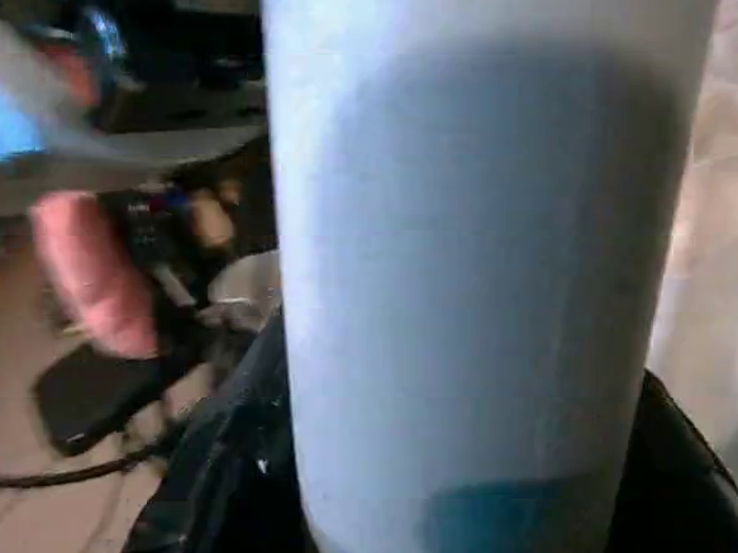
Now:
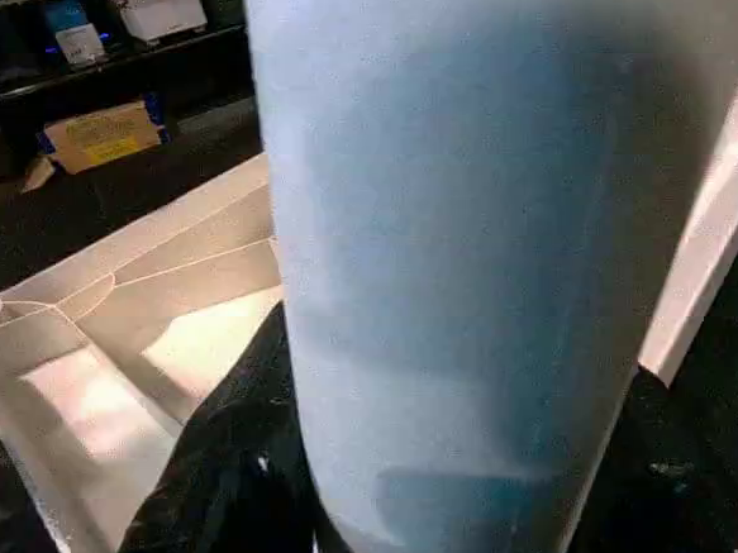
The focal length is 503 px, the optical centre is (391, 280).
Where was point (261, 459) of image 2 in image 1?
on the gripper
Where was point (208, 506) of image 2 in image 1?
on the gripper
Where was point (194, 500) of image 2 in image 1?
on the gripper
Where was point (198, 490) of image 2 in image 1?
on the gripper
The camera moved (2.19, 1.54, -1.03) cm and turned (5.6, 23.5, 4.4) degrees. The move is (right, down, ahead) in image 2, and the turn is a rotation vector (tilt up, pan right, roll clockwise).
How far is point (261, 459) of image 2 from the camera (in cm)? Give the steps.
Same point in image 1: it moves with the camera, so can't triangulate
Depth by eye ~ 6.6 cm
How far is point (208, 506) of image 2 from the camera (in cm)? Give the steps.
Same point in image 1: it moves with the camera, so can't triangulate
Depth by eye ~ 5.9 cm
